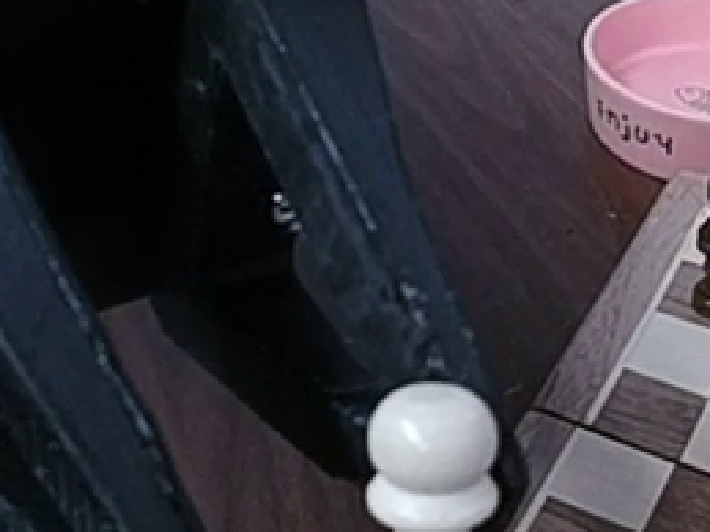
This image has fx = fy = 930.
The z-distance from the camera to pixel 563,303 is 36.0 cm.
The z-distance from the camera to pixel 549,505 is 26.6 cm.
Pixel 174,201 lies at roughly 13.2 cm from the camera.
With pixel 100,289 set to zero depth, pixel 415,108 sits at 33.2 cm.
The distance separating pixel 100,289 and pixel 415,108 is roughly 35.0 cm.
